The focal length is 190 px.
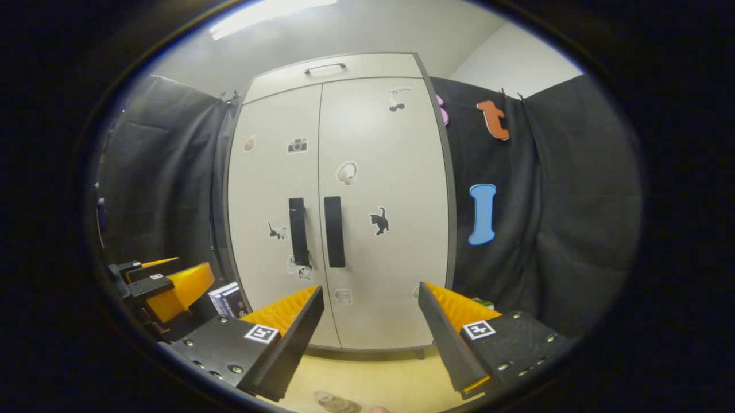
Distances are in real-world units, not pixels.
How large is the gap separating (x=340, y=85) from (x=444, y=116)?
551 millimetres

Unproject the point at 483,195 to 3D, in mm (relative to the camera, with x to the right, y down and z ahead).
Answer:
(495, -74, 675)

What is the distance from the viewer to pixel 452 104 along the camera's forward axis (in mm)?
675

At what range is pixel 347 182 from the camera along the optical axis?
35.3 cm

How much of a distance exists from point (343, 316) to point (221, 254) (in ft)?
2.196

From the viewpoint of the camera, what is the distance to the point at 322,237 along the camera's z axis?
359 millimetres

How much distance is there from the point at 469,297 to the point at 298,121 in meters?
1.000

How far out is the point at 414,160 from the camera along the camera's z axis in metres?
0.343

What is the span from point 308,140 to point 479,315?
417 mm

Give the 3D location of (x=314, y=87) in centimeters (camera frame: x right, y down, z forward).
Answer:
(-13.5, -35.4, 34.7)

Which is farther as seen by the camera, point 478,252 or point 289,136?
point 478,252

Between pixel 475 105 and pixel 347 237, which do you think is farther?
pixel 475 105

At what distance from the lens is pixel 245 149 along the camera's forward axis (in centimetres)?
36.0

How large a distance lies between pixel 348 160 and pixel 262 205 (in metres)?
0.221

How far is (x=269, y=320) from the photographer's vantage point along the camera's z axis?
8.2 cm

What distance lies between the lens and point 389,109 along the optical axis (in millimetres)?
342

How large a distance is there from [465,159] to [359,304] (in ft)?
2.387

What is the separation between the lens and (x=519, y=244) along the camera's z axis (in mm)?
650

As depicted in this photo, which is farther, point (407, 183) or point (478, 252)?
point (478, 252)

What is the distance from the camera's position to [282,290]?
370 millimetres

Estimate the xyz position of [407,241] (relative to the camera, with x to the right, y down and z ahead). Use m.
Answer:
(0.076, 0.067, 0.350)
